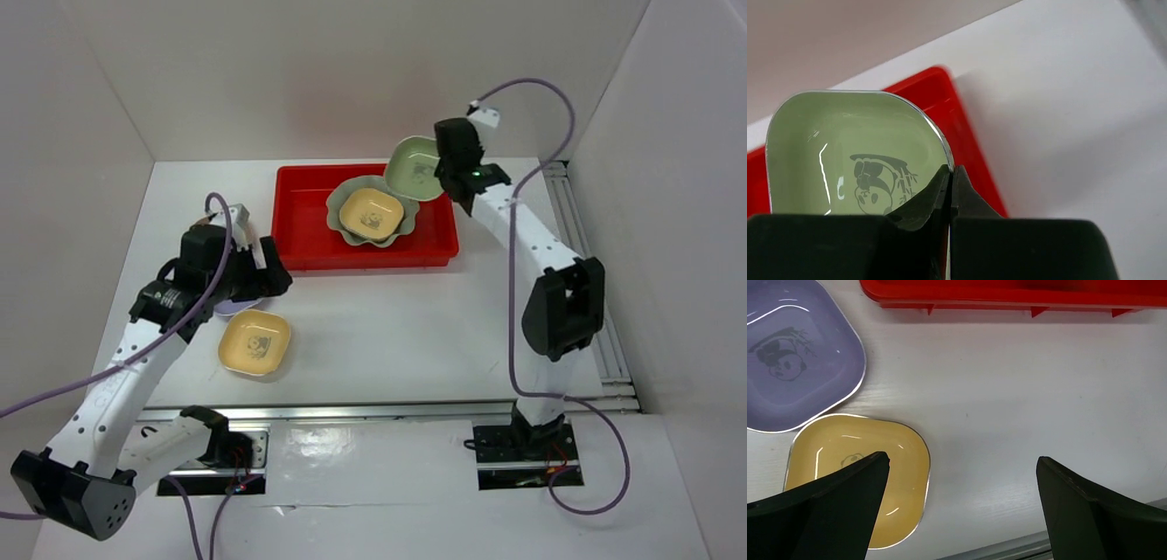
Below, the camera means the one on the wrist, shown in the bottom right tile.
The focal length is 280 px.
How far does the yellow dish at column 905, row 475 lie from the point of view of this shot?
Answer:
around 13.3 in
How far apart are the fingertips and the lavender dish at column 800, row 349?
Answer:
around 10.0 in
Sideways distance, fingertips to the yellow dish at column 905, row 475?
Answer:
left: 3.0 in
